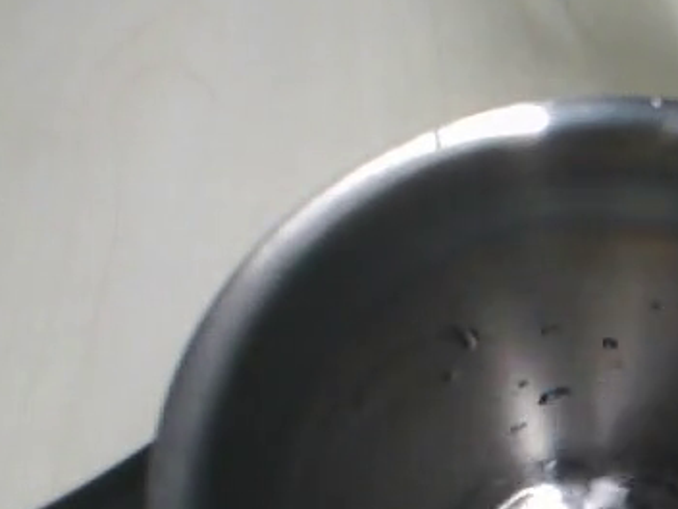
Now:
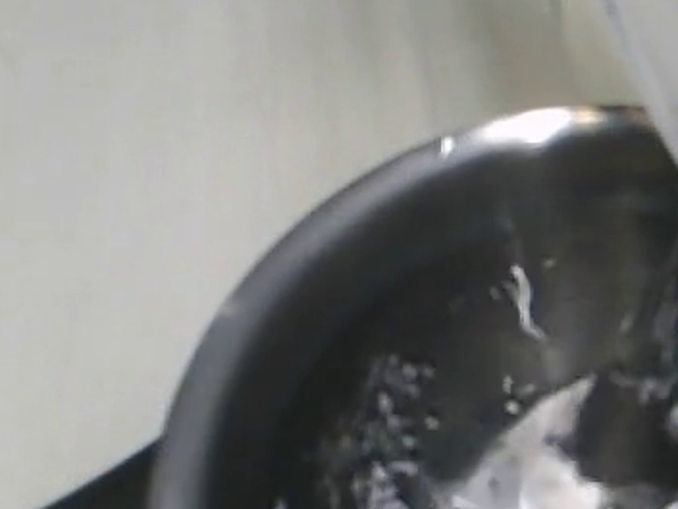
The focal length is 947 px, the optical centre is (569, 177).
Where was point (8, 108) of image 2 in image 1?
[202, 138]
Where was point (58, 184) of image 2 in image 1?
[248, 209]
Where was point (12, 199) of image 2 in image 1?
[209, 220]
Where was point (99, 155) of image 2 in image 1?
[282, 186]
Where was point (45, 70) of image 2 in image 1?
[233, 106]
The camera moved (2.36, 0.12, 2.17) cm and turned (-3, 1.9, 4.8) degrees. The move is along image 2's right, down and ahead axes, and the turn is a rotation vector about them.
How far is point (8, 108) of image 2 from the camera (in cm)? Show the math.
In image 1: (202, 138)
Lens distortion: too large to triangulate
Estimated depth ≈ 20.9 cm
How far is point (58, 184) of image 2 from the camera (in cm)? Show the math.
In image 1: (248, 209)
Lens distortion: small
With the camera's turn undone = (248, 209) rotated by (3, -1.9, -4.8) degrees = (215, 188)
Shift in x = 215 − 58 = 157 px
Pixels from centre = 215 − 569 = -354 px
Depth = (focal length × move right − pixels from centre × move ahead) ÷ shift = (947 × 2.36 − (-354) × 2.17) ÷ 157 = (2234.92 − (-768.18)) ÷ 157 = 3003.1 ÷ 157 = 19.1 cm
